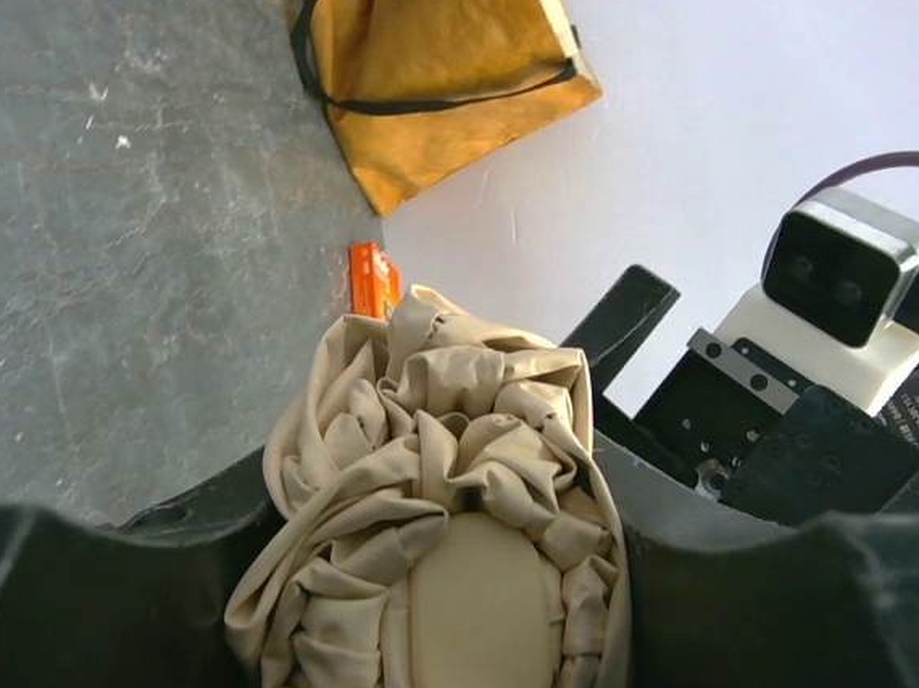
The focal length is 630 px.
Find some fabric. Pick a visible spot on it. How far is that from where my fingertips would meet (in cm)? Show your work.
Where the fingertips would meet: at (444, 401), depth ≈ 14.9 cm
Fabric: at (440, 413), depth ≈ 9.6 cm
Ahead = object depth − fingertip depth = 9.6 − 14.9 = -5.3 cm
Right of the fingertips ≈ 0.0 cm
Down from the fingertips ≈ -0.5 cm
Total distance = √(ahead² + right² + down²) = √((-5.3)² + 0.0² + (-0.5)²) = 5.3 cm
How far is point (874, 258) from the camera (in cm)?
19.6
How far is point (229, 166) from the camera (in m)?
0.42
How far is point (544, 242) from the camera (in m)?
0.82
